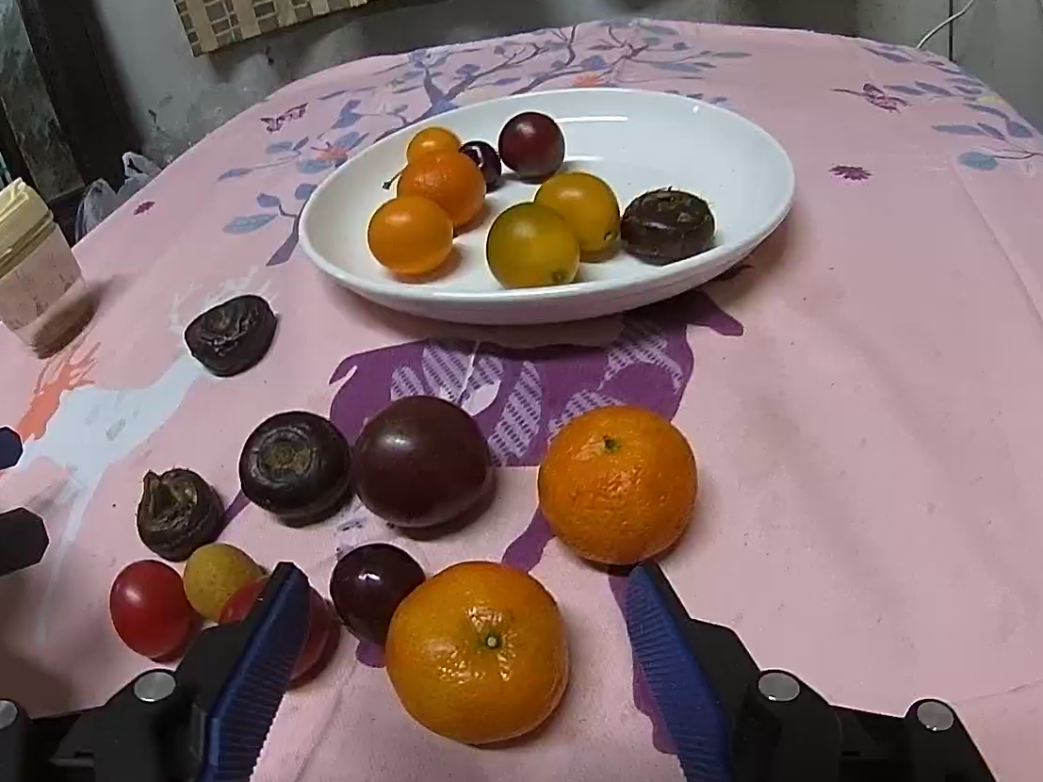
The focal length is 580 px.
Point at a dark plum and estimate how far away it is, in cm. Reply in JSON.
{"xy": [425, 461], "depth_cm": 16.2}
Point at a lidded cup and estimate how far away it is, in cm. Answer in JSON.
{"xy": [24, 272], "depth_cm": 30.9}
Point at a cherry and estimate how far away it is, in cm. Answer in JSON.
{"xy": [375, 578], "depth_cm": 14.4}
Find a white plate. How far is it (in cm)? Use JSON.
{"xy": [741, 159], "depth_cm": 27.2}
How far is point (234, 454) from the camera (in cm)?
22.7
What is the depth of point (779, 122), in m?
0.333
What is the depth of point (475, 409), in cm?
20.9
